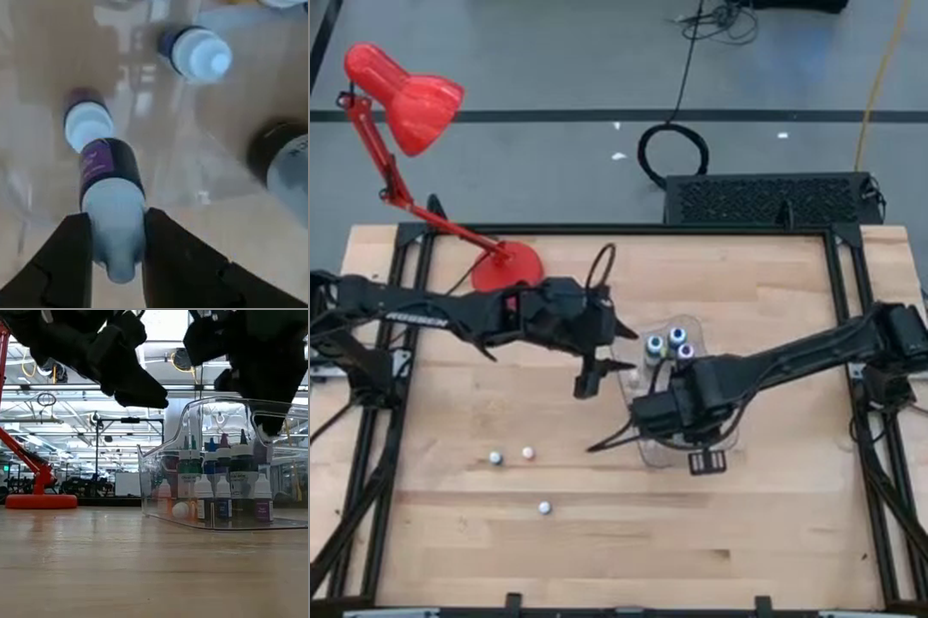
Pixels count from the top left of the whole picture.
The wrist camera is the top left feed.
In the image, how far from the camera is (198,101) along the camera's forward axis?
19.6cm

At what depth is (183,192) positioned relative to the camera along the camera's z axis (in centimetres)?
21.3

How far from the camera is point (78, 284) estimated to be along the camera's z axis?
2.55 inches

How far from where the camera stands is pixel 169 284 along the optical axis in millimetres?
78

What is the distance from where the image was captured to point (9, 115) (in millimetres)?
177

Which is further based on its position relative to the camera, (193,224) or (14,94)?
(193,224)

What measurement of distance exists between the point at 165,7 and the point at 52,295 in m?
0.144

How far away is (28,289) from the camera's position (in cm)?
6.1

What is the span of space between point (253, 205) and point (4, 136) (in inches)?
5.13

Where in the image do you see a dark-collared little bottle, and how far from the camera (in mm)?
(200, 51), 144 mm

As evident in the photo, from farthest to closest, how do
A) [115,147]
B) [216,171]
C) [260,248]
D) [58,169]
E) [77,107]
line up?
[260,248]
[216,171]
[58,169]
[77,107]
[115,147]

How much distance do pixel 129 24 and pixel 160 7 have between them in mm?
14

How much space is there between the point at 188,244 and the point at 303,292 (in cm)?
19.8

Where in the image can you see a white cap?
(89, 124)

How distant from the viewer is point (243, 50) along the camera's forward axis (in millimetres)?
192

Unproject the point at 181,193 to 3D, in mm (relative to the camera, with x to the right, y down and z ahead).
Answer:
(13, 20, 213)

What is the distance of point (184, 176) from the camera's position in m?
0.209

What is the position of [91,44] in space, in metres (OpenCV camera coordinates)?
(-0.027, -0.047, 0.174)

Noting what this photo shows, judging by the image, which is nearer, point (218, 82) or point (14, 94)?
point (14, 94)
